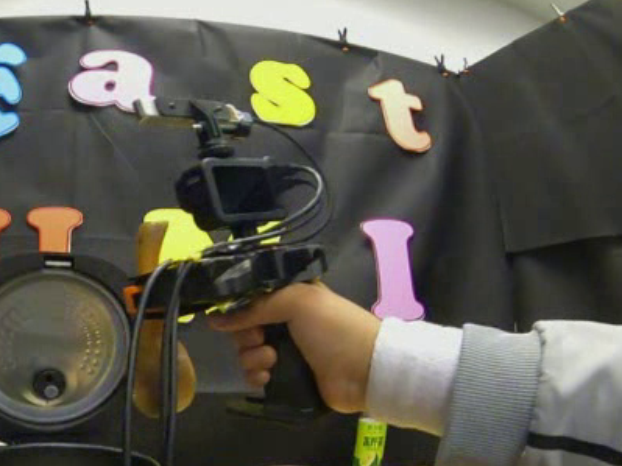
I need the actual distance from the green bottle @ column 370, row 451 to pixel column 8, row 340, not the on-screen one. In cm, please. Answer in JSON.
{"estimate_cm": 72.9}
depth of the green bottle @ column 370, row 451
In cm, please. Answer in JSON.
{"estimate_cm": 89.8}
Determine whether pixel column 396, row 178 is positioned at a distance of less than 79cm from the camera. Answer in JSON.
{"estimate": false}
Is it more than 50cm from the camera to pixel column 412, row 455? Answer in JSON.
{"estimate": true}
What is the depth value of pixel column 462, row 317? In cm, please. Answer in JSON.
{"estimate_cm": 135.3}
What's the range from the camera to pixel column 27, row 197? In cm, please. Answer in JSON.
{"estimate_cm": 99.4}
